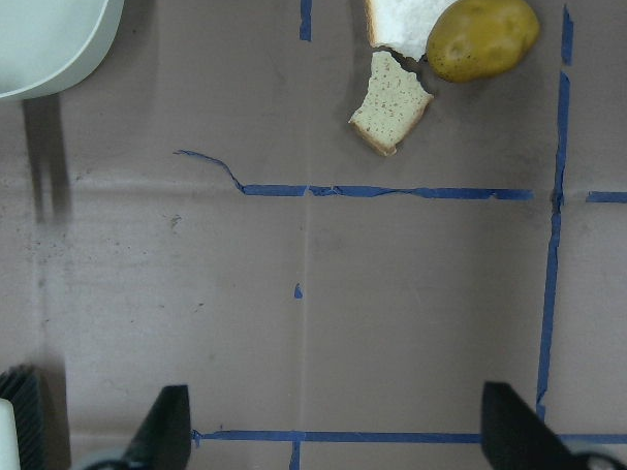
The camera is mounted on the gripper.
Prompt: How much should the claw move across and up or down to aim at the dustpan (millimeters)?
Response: 243 millimetres left, then 198 millimetres up

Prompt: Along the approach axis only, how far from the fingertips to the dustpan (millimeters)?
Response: roughly 289 millimetres

